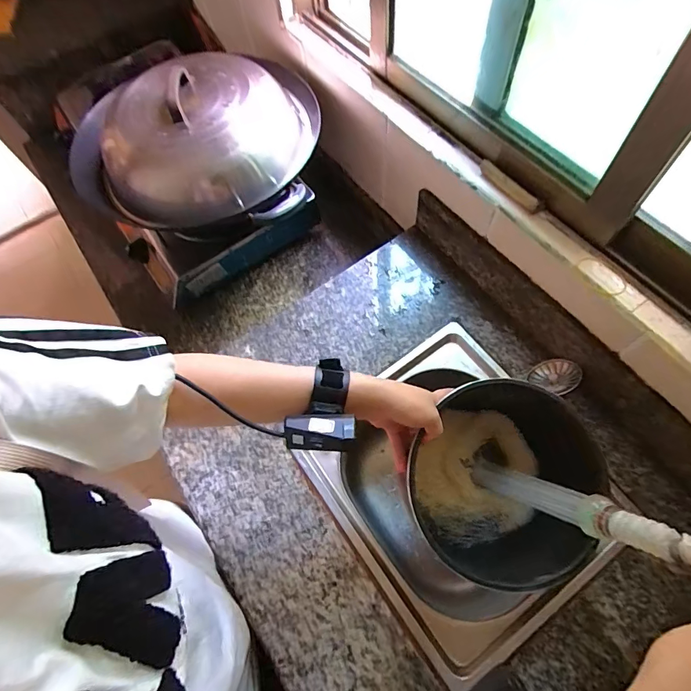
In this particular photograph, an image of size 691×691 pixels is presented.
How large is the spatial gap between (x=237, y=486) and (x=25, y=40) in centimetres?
109.1

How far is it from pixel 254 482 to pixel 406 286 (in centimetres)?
39.7

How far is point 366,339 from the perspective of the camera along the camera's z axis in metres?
0.676

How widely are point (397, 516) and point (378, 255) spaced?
46.0 centimetres

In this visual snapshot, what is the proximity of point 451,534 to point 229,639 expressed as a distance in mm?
316

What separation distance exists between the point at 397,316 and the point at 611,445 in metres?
0.365

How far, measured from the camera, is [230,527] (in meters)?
0.570

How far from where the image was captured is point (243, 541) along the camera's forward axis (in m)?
0.562

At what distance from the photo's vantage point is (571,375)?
0.593 meters

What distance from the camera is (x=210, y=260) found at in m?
0.827

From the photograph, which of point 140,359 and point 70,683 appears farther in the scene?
point 140,359

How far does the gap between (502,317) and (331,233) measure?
0.485 m

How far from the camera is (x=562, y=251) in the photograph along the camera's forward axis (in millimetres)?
541

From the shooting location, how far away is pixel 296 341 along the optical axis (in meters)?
0.690

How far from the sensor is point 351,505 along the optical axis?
1.955 ft

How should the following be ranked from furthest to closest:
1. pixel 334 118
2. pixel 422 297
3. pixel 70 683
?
pixel 334 118 → pixel 422 297 → pixel 70 683

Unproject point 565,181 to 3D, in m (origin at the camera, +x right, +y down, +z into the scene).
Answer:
(0.289, -0.215, 0.542)

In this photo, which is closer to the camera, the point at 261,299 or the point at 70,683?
the point at 70,683

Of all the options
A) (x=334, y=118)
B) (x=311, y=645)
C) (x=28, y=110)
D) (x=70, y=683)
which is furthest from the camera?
(x=28, y=110)

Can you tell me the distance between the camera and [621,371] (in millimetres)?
545

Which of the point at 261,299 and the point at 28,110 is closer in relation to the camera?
the point at 261,299

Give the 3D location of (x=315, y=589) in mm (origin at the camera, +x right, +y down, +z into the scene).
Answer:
(-39, 315, 527)

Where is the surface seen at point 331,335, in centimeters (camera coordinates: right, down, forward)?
(-2.3, -1.5, 68.7)
